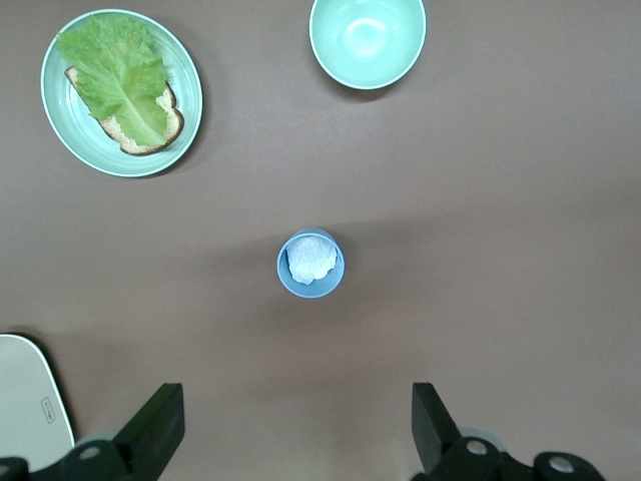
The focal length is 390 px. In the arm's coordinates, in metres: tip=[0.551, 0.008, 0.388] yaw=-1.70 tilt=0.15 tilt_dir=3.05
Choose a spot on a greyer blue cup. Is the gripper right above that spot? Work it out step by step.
Greyer blue cup: pixel (324, 286)
Where the gripper would land: (313, 229)
Gap right in the picture ≈ 0.011 m
Gap up in the picture ≈ -0.069 m
Picture right, in the arm's axes = (cos(yaw), sin(yaw)) = (cos(-1.70), sin(-1.70)) = (-0.129, -0.992)
Picture up, in the arm's axes = (-sin(yaw), cos(yaw)) = (0.992, -0.129)
Move = gap right · picture right + gap up · picture up = 0.011 · (-0.129, -0.992) + (-0.069) · (0.992, -0.129) = (-0.070, -0.002) m
Goal = tip + move = (0.551, 0.008) + (-0.070, -0.002) = (0.481, 0.006) m
Distance to move = √((-0.070)² + (-0.002)²) = 0.070 m
Lined up (within 0.02 m)? 0.070 ≥ 0.02, so no
